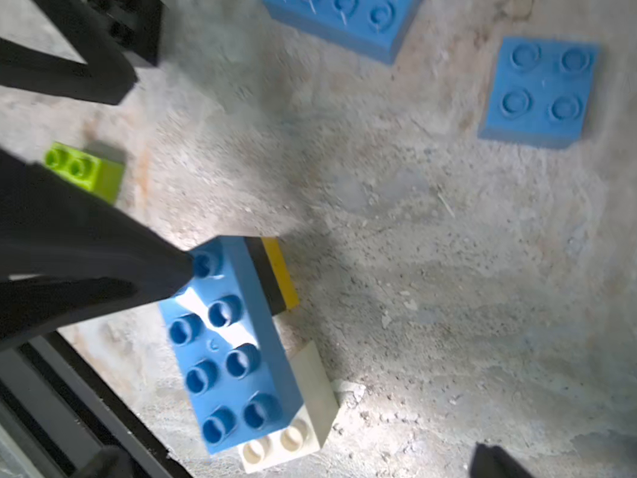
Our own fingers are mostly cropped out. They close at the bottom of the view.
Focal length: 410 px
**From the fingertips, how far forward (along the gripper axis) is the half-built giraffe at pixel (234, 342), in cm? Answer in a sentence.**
Along the tool axis, the half-built giraffe at pixel (234, 342) sits beyond the tool tip by 4.6 cm.

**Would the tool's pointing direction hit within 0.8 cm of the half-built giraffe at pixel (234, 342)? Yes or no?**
No

